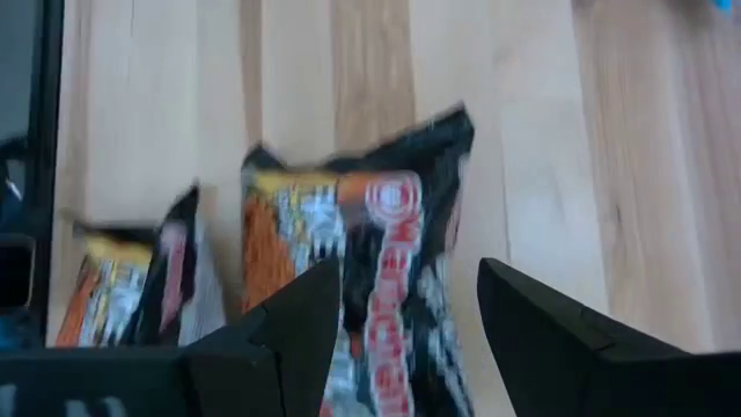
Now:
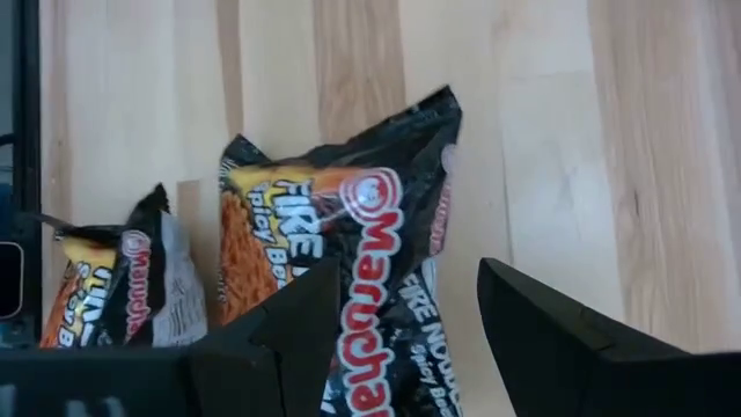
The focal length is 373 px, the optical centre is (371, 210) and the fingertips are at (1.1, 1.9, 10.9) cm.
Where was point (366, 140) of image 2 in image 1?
[385, 153]
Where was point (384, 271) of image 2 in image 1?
[406, 267]
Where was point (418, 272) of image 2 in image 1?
[433, 270]
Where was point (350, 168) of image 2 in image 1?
[373, 175]
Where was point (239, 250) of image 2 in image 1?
[261, 248]
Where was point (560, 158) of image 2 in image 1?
[554, 175]
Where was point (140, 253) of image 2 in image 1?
[176, 248]
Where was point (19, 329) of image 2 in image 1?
[24, 324]
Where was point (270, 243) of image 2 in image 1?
[294, 242]
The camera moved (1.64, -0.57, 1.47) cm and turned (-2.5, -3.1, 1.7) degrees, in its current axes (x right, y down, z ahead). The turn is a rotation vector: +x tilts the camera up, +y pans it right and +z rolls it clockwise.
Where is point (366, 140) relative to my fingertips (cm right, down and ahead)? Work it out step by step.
In image 1: (385, 153)
Lens distortion: small
Corrected for the turn = (385, 153) rotated by (2.5, 3.1, -1.7) degrees = (403, 135)
Disparity in x = 403 - 366 = 37 px
Pixels from centre = 403 - 371 = 32 px
Depth = (focal length * move right - pixels from centre * move ahead) / disparity = (373 * 1.64 - 32 * 1.47) / 37 = (611.72 - 47.04) / 37 = 564.68 / 37 = 15.3 cm
Right of the camera = (x - centre x) * depth / focal length = (366 - 371) * 15.3 / 373 = -0.2 cm
Down from the camera = (y - centre y) * depth / focal length = (140 - 210) * 15.3 / 373 = -2.9 cm
From the fingertips = (right, down, depth) - fingertips = (-0.2, -2.9, 15.3) - (1.1, 1.9, 10.9) = (-1.3, -4.8, 4.4) cm
Between the fingers? no
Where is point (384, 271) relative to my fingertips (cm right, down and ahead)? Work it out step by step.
In image 1: (406, 267)
Lens distortion: small
Corrected for the turn = (406, 267) rotated by (2.5, 3.1, -1.7) degrees = (428, 249)
Disparity in x = 428 - 384 = 44 px
Pixels from centre = 428 - 371 = 57 px
Depth = (focal length * move right - pixels from centre * move ahead) / disparity = (373 * 1.64 - 57 * 1.47) / 44 = (611.72 - 83.79) / 44 = 527.93 / 44 = 12.0 cm
Right of the camera = (x - centre x) * depth / focal length = (384 - 371) * 12.0 / 373 = 0.4 cm
Down from the camera = (y - centre y) * depth / focal length = (271 - 210) * 12.0 / 373 = 2.0 cm
From the fingertips = (right, down, depth) - fingertips = (0.4, 2.0, 12.0) - (1.1, 1.9, 10.9) = (-0.7, 0.1, 1.1) cm
Between the fingers? maybe
